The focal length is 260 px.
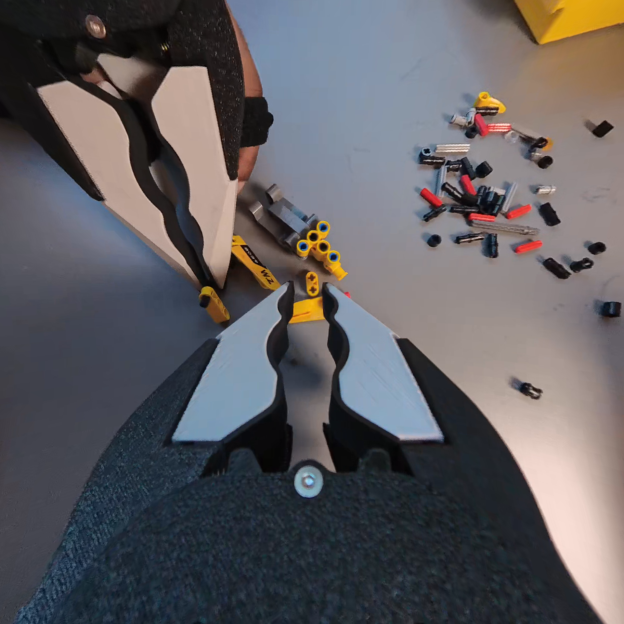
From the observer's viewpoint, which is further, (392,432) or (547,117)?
(547,117)

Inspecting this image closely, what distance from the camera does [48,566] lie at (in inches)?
5.35

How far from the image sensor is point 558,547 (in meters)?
0.14

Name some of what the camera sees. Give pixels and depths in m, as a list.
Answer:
- yellow connector (214, 304): 0.149 m
- yellow box (574, 17): 0.185 m
- yellow printed panel (256, 263): 0.161 m
- small yellow two-hole beam (312, 283): 0.164 m
- red pin (431, 198): 0.175 m

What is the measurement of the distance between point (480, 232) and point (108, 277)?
245mm

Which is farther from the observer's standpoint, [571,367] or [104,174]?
[571,367]

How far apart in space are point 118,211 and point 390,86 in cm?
20.6

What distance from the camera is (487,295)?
0.17 metres

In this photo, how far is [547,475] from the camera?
14.9 centimetres

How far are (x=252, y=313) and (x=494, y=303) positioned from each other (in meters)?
0.15

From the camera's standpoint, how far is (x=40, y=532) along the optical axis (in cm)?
14.1

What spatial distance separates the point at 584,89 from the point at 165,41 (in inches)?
11.18

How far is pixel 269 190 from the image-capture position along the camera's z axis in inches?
6.41

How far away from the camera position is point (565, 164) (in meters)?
0.18

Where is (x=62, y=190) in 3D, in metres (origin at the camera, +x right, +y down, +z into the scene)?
(-0.170, -0.082, 0.178)

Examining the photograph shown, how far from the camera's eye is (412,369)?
0.270 ft

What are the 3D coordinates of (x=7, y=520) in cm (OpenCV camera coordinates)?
(-16.5, 11.3, 14.2)

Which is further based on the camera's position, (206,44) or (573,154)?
(573,154)
